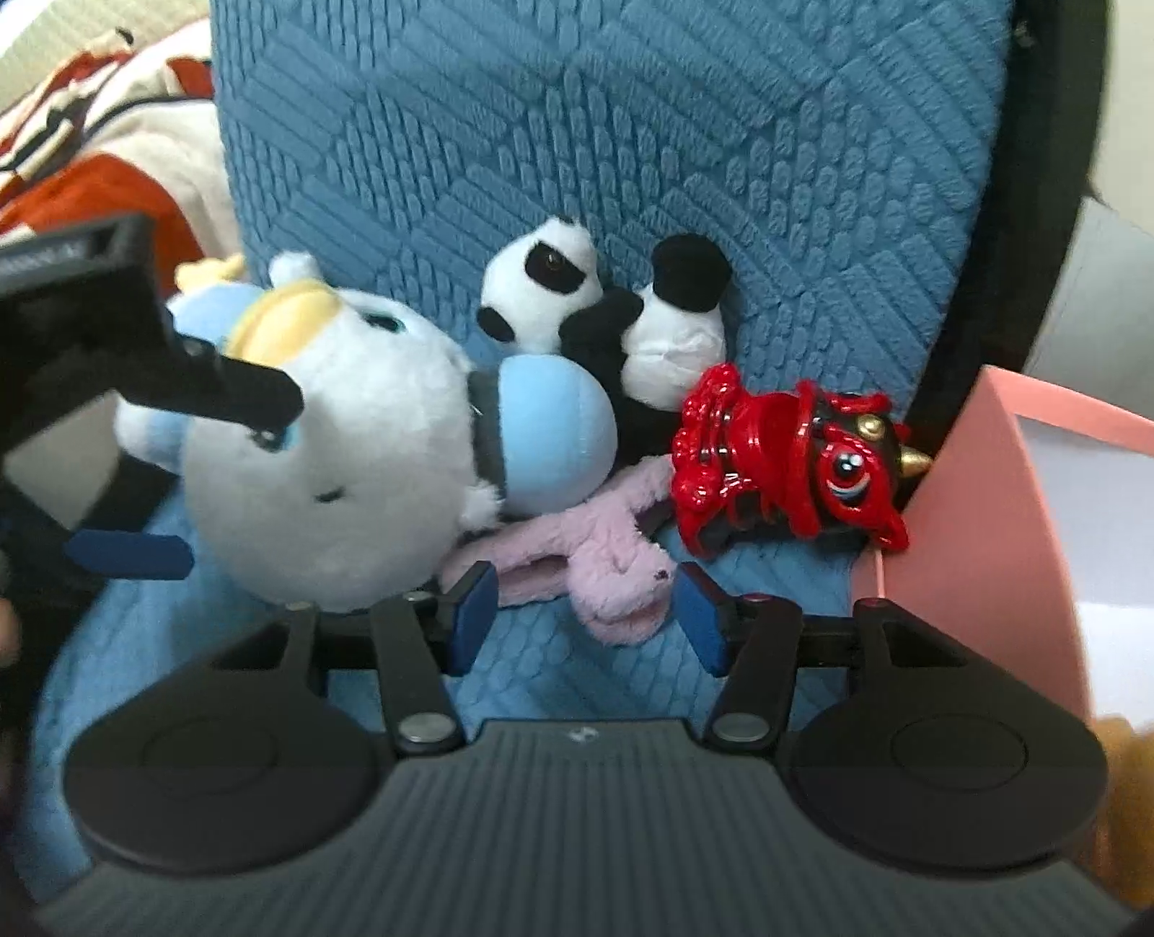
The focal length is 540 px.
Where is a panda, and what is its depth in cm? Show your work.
Location: (647, 343)
Opposite edges: (539, 228), (695, 384)
Size in the image = √((695 − 539)² + (384 − 228)²) = 221 px
Real size ≈ 8.7 cm
Distance from the camera = focal length × real size / size in the image = 540 × 8.7 / 221 = 21.3 cm
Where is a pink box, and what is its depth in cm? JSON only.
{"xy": [1028, 558], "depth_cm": 9.5}
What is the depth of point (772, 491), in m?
0.17
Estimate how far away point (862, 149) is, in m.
0.14
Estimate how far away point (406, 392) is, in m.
0.16
